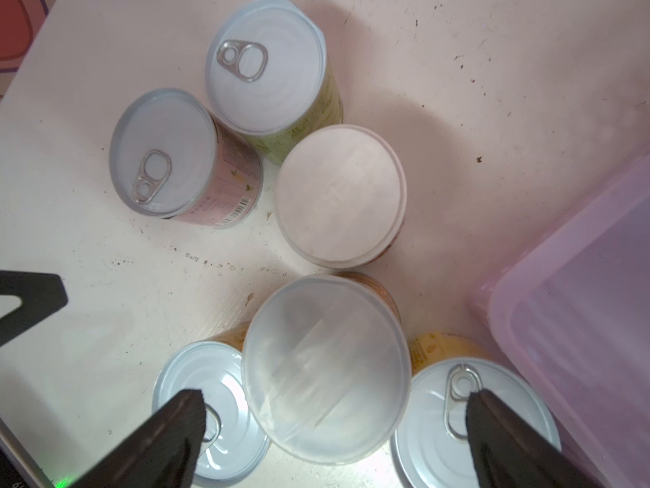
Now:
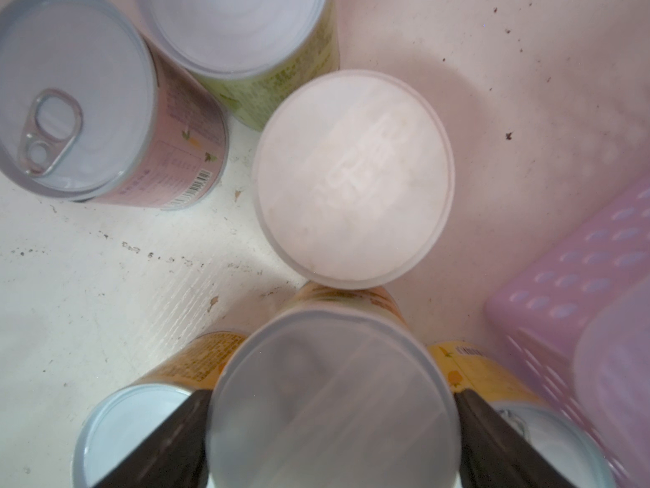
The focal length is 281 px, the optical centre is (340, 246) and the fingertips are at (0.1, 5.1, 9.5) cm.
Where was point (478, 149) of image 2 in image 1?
[454, 172]
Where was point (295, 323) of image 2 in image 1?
[299, 287]
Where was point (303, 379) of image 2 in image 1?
[302, 317]
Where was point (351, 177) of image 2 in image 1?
[336, 192]
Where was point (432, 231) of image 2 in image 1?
[391, 225]
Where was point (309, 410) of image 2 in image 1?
[306, 337]
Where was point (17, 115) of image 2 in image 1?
[133, 166]
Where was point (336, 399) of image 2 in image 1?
[323, 330]
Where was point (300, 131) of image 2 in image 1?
[303, 165]
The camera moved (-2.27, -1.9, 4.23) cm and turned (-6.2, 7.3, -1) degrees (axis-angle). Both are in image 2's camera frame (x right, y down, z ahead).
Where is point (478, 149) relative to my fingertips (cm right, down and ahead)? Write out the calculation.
In image 1: (454, 172)
Lens distortion: small
Corrected for the turn = (454, 172) rotated by (6.2, -7.3, 1) degrees = (419, 144)
Disparity in x = 419 - 478 = -59 px
Pixels from centre = 419 - 340 = 79 px
Depth = (focal length · move right - pixels from centre · move ahead) / disparity = (281 · (-2.27) - 79 · 4.23) / (-59) = (-637.87 - 334.17) / (-59) = -972.04 / (-59) = 16.5 cm
Right of the camera ≈ 8.1 cm
Down from the camera ≈ -5.3 cm
From the fingertips = (right, down, depth) - fingertips = (8.1, -5.3, 16.5) - (0.1, 5.1, 9.5) = (8.0, -10.4, 7.0) cm
Between the fingers? no
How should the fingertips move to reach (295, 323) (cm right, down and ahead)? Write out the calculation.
In image 1: (299, 287)
Lens distortion: small
Corrected for the turn = (299, 287) rotated by (6.2, -7.3, 1) degrees = (262, 256)
Disparity in y = 256 - 323 = -67 px
Pixels from centre = 256 - 246 = 10 px
Depth = (focal length · move down - pixels from centre · move ahead) / disparity = (281 · (-1.9) - 10 · 4.23) / (-67) = (-533.9 - 42.3) / (-67) = -576.2 / (-67) = 8.6 cm
Right of the camera ≈ -1.4 cm
Down from the camera ≈ 2.2 cm
From the fingertips = (right, down, depth) - fingertips = (-1.4, 2.2, 8.6) - (0.1, 5.1, 9.5) = (-1.5, -2.9, -0.9) cm
Between the fingers? no
